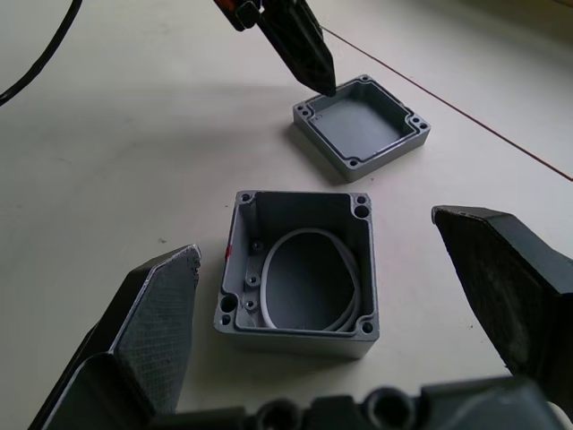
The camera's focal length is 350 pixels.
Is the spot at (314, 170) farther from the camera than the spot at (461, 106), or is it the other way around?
The spot at (461, 106)

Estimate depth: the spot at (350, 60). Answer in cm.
32.4 centimeters

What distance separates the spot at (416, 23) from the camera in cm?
36.6 centimeters

